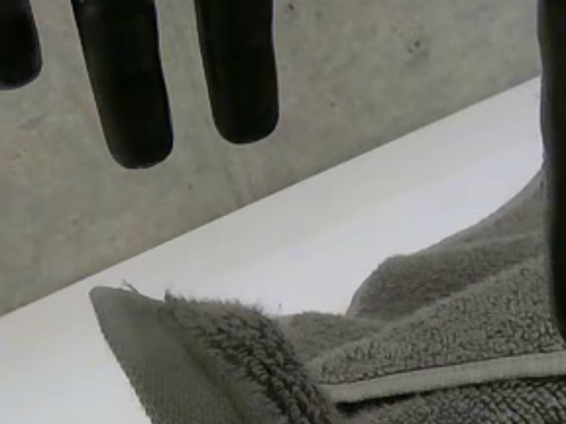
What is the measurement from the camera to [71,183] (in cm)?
67.6

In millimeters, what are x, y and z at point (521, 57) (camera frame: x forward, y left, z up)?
(828, -243, 156)

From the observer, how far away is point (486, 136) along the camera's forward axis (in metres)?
0.67

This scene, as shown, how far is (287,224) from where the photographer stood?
62.6 cm

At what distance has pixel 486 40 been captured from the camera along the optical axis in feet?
2.66

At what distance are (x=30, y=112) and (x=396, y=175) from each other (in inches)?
12.29

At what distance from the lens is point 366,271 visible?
1.511ft

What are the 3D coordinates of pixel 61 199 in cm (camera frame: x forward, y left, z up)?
(67.5, 19.5, 1.1)

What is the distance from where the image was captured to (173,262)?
0.64 meters

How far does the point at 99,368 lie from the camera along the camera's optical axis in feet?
1.52

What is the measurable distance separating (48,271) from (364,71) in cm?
35.3

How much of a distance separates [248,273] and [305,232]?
6.9 cm

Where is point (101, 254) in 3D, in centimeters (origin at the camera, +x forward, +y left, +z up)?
(69.4, 16.6, -3.9)

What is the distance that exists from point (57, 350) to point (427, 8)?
48.7cm

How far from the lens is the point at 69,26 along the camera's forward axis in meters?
0.66

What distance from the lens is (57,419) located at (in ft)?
1.34
